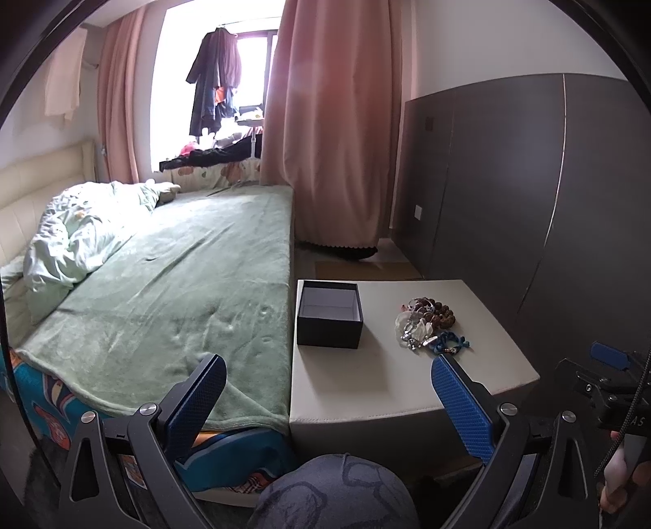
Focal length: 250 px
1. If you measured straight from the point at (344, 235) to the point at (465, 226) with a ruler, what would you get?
about 30.5 inches
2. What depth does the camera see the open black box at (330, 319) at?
about 14.7 inches
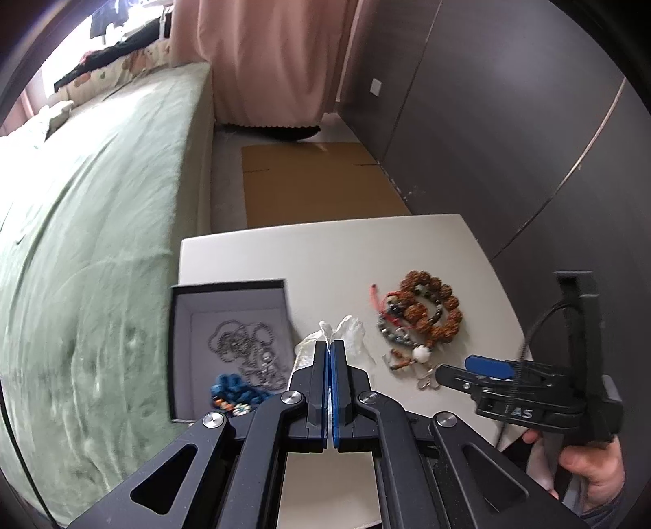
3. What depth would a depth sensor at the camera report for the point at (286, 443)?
about 2.6 inches
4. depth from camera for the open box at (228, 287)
about 8.0 inches
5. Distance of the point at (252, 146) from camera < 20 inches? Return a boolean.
false
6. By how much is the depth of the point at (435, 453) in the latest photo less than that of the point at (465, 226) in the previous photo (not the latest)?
38.8 inches
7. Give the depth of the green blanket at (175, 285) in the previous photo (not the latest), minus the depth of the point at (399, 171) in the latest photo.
-19.6 inches
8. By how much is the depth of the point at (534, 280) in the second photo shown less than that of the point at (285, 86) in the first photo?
31.2 inches
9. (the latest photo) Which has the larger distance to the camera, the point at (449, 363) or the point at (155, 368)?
the point at (449, 363)
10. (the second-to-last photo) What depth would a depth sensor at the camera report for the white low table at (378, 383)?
about 13.3 inches
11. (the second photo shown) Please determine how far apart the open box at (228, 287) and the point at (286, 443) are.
about 6.3 inches
